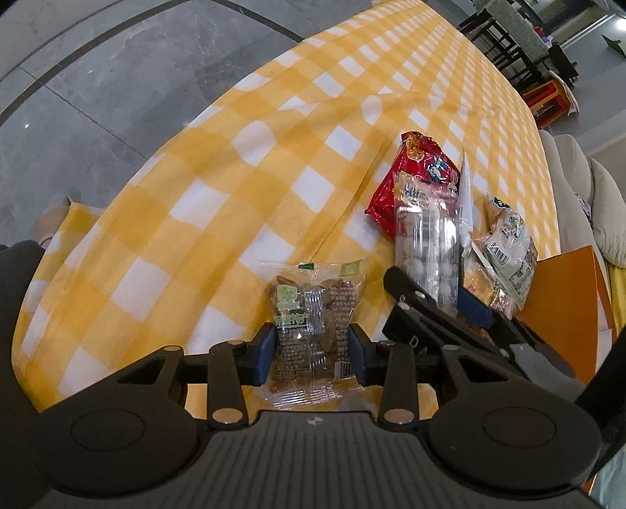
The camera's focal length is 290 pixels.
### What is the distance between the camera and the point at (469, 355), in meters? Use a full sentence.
The z-distance from the camera to the point at (469, 355) is 0.084 meters.

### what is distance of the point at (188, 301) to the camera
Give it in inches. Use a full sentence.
In this image, the depth of the point at (188, 301) is roughly 5.9 inches.

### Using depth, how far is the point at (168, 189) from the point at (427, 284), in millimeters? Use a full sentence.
The distance separating the point at (168, 189) and the point at (427, 284) is roughly 185 millimeters.

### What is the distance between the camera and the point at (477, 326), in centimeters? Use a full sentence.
Seen from the camera, the point at (477, 326) lies at a depth of 19.9 centimeters.

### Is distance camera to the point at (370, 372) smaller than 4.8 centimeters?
No

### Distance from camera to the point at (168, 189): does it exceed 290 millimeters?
No

